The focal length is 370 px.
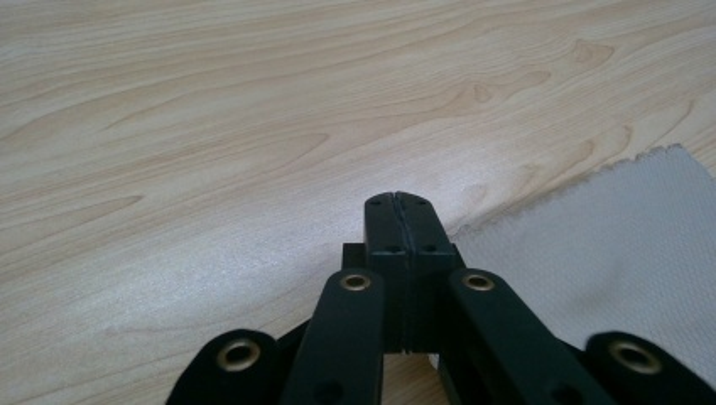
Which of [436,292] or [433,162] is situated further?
[433,162]

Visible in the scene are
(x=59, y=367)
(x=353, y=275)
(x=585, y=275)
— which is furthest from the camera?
(x=585, y=275)

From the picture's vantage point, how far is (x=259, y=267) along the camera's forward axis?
16.8cm

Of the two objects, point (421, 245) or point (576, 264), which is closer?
point (421, 245)

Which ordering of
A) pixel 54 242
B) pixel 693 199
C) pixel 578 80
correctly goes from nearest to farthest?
pixel 54 242 → pixel 693 199 → pixel 578 80

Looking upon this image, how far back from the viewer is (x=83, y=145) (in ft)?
0.606

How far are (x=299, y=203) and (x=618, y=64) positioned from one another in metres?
0.252

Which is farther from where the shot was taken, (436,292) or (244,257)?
(244,257)

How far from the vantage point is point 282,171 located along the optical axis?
192 millimetres

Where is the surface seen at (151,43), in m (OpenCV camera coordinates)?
(-0.126, -0.097, 0.221)

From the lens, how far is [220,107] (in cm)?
20.5

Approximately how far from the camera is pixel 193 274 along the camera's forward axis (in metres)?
0.163

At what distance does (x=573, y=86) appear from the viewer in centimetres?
24.7

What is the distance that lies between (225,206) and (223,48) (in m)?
0.110

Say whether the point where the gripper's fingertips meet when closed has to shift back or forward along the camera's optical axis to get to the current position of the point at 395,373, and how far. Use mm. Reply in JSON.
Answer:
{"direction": "forward", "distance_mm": 41}

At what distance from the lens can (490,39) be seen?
0.259 meters

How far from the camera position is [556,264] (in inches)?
7.33

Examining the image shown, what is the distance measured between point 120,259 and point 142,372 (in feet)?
0.165

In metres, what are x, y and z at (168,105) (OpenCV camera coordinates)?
(-0.105, -0.054, 0.202)

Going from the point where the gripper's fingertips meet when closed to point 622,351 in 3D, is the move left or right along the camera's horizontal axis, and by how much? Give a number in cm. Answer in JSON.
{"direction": "right", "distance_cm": 3.3}

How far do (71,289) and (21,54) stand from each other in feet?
0.483

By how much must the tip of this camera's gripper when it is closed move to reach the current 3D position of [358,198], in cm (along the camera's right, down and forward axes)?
(-0.9, -1.0, 7.7)

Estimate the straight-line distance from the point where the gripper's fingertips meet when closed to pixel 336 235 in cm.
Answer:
6.9

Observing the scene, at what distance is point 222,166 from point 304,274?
0.236 feet

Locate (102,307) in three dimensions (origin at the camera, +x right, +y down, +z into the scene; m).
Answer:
(-0.108, 0.044, 0.153)

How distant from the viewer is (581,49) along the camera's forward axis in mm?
266

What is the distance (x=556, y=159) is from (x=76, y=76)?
10.99 inches
